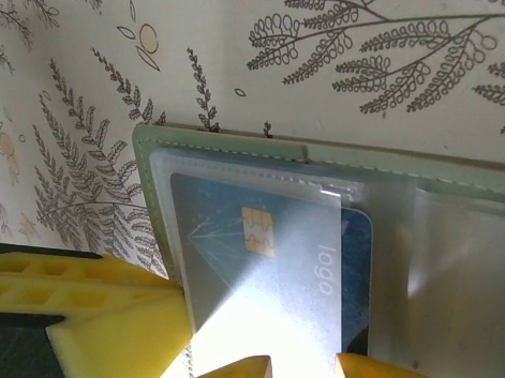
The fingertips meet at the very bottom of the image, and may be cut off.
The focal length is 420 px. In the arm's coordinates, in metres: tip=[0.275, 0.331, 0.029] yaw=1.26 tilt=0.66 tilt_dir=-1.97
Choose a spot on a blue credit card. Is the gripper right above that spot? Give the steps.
Blue credit card: at (307, 250)
Where the gripper would land: (323, 356)
Offset right in the picture ≈ -0.003 m
Offset up in the picture ≈ 0.027 m
Picture right, in the arm's axes = (cos(yaw), sin(yaw)) = (cos(1.26), sin(1.26)) = (0.306, 0.952)
Picture up, in the arm's axes = (-sin(yaw), cos(yaw)) = (-0.952, 0.306)
Move = offset right * picture right + offset up * picture up = -0.003 * (0.306, 0.952) + 0.027 * (-0.952, 0.306) = (-0.027, 0.005) m
New position = tip + move = (0.275, 0.331) + (-0.027, 0.005) = (0.248, 0.336) m
Distance to move = sqrt((-0.027)^2 + 0.005^2) = 0.027 m
Lined up (within 0.02 m)? 0.027 >= 0.02, so no
